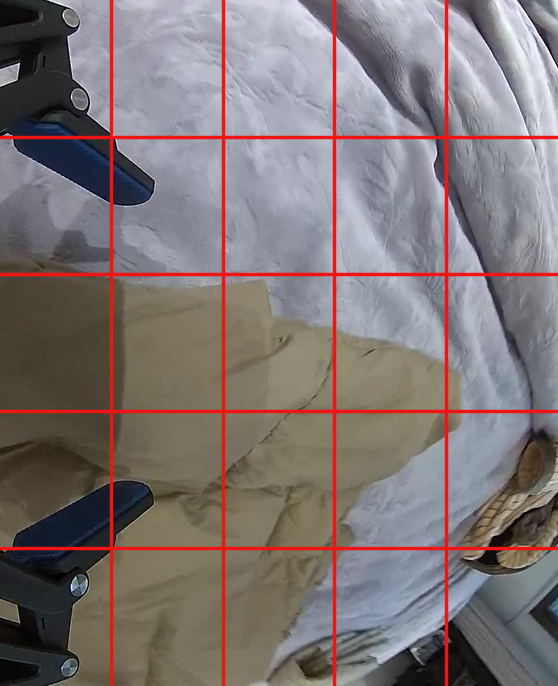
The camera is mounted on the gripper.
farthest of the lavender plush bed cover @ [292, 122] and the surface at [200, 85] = The lavender plush bed cover @ [292, 122].
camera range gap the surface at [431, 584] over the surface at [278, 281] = 0.382 m.
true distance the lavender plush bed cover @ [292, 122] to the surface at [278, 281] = 0.108 m.
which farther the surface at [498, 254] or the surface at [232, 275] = The surface at [498, 254].
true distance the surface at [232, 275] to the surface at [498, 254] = 0.251 m.
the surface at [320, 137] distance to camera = 0.191 m.
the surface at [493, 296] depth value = 0.310 m.
